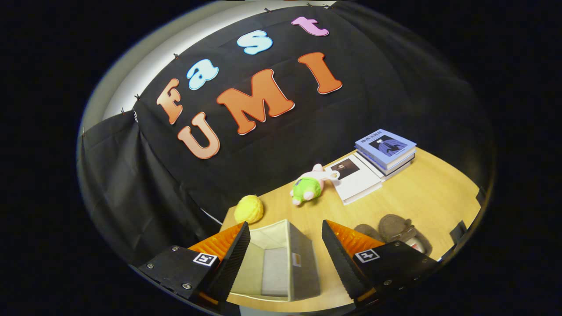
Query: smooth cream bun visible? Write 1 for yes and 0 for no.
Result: 0
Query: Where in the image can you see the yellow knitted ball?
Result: (249, 209)
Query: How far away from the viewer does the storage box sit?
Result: 37.6 centimeters
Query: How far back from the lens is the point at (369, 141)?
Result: 57.1 centimeters
